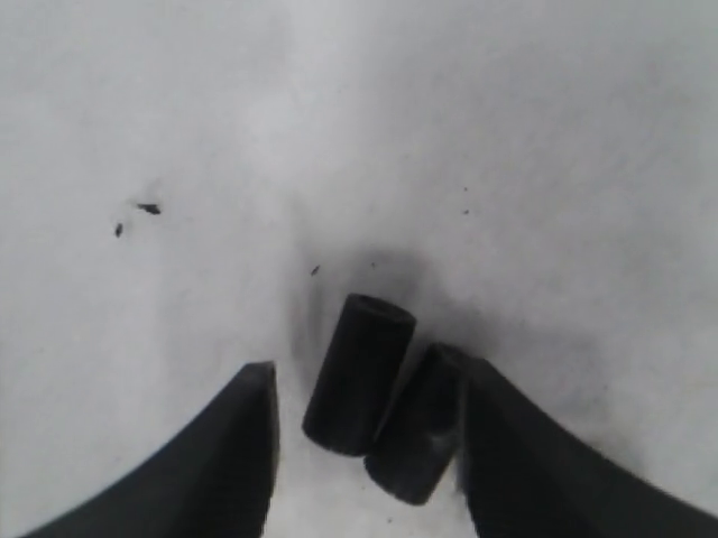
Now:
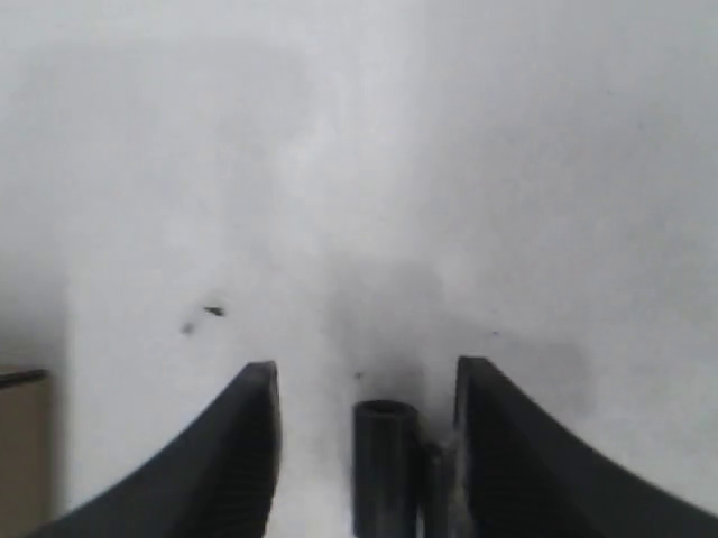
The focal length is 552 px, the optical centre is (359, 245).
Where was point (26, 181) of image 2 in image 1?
out of view
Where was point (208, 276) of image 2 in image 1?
[139, 167]
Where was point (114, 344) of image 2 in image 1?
[34, 252]
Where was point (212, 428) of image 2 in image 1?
on the gripper
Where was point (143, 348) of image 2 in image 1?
[68, 255]
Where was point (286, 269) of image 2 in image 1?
[232, 156]
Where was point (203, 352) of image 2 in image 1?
[140, 257]
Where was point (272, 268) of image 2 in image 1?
[215, 156]
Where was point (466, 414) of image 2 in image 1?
on the gripper
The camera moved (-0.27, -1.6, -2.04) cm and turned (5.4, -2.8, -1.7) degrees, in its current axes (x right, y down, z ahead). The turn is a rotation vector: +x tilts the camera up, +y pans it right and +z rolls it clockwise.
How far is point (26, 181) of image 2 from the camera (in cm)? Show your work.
Match in image 1: out of view, so can't triangulate
Depth ≈ 16.4 cm
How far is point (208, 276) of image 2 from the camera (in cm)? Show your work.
Match in image 1: (139, 167)
Lens distortion: small
Without the rotation = (139, 167) rotated by (-5.4, 2.8, 1.7) degrees = (173, 215)
Parallax in y = 215 - 276 = -61 px
Pixels from centre = 215 - 245 = -30 px
Depth = (focal length * move down - pixels from centre * move ahead) / parallax = (552 * (-1.6) - (-30) * (-2.04)) / (-61) = (-883.2 - 61.2) / (-61) = -944.4 / (-61) = 15.5 cm
